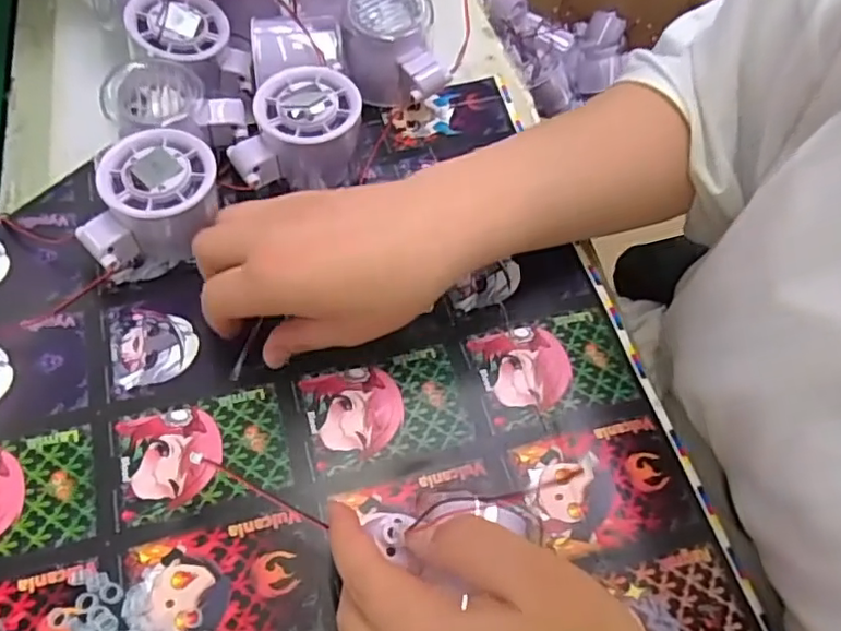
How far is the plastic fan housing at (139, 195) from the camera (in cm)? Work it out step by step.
Endpoints: (145, 131), (145, 278)
Physical size ~ 8.0 cm
Size in the image = 278 - 131 = 147 px
Focal length ~ 660 px
Depth = focal length * physical size / size in the image = 660 * 8.0 / 147 = 35.9 cm
